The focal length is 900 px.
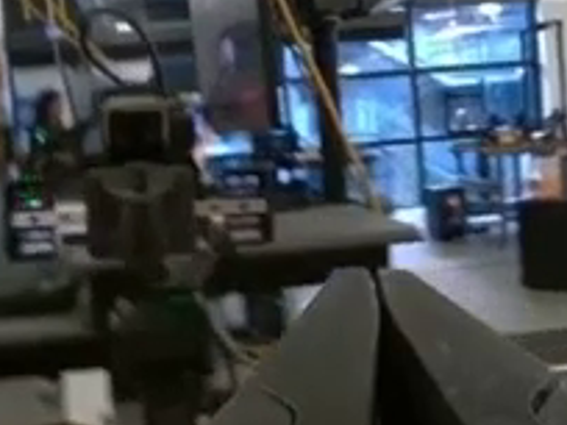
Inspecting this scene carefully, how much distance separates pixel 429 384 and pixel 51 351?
41.93 inches

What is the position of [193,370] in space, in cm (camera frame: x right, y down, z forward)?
(-7.6, 13.2, 77.0)

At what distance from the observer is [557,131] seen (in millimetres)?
5512

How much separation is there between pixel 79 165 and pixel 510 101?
5.234 m

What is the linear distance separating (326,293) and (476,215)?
222.44 inches

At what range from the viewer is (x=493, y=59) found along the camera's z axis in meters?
5.596

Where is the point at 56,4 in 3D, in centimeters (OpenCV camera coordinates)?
(-129.5, -119.9, 509.3)

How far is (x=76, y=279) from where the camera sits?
1.309 m

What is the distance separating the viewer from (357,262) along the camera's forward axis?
1195 millimetres

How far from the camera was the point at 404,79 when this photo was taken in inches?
222.16

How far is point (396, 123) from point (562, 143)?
1.026 meters

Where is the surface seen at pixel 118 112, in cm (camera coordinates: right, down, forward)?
(-11.9, -7.3, 64.7)

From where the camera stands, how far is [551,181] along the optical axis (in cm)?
542.9

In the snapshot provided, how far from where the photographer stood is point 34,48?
512.1 cm

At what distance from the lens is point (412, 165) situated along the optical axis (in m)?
5.665

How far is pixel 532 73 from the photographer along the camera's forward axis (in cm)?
556.7

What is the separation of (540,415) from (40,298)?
122.4cm
